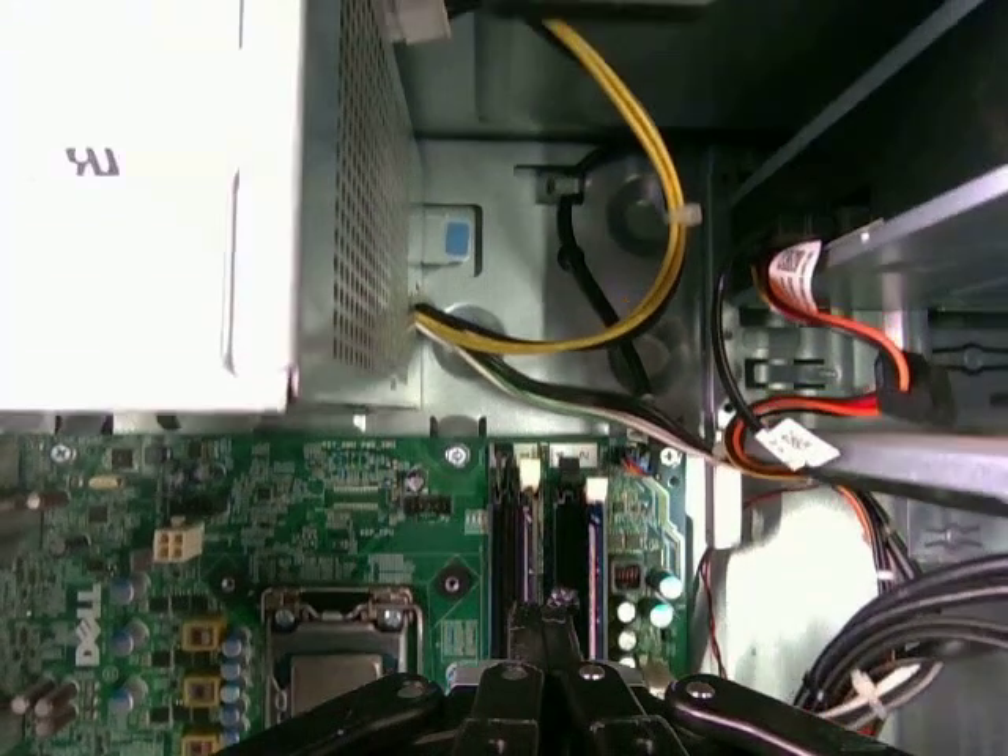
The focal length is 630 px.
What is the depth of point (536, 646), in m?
0.127
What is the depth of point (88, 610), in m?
0.207
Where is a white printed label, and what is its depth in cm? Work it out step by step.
Location: (789, 440)
Edge pixels: (769, 429), (821, 464)
Apparent span = sqrt((821 - 769)**2 + (464 - 429)**2) = 63 px
True span ~ 1.4 cm
Depth = focal length * true span / apparent span = 630 * 1.4 / 63 = 14.0 cm
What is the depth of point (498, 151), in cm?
23.0
